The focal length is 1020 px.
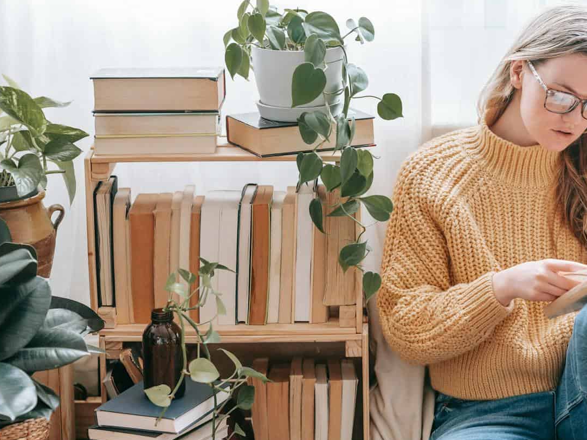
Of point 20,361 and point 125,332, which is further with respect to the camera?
point 125,332

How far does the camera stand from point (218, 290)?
1823 millimetres

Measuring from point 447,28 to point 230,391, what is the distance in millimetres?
806

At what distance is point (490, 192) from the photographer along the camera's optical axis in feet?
5.81

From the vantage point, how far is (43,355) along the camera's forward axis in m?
1.53

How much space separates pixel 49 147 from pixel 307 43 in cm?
46

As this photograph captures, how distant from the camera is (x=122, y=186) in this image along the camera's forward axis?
206cm

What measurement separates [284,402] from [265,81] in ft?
1.90

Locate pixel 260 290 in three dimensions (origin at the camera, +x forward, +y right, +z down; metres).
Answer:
(1.82, -0.06, 0.13)

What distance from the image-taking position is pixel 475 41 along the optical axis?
197cm

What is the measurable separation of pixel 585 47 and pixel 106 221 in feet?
2.83

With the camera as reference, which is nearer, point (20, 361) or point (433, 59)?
point (20, 361)

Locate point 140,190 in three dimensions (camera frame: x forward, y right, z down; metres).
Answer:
(2.05, -0.30, -0.06)

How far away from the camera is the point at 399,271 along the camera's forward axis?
69.4 inches

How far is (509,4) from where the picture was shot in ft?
6.36

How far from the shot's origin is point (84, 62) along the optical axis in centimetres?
199

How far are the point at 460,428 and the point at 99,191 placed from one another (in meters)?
0.75

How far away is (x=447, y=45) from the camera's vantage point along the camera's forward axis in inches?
77.5

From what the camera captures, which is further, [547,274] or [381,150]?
[381,150]

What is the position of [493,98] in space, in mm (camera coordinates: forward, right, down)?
(1765, 347, -211)

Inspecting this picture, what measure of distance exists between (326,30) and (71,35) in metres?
0.55
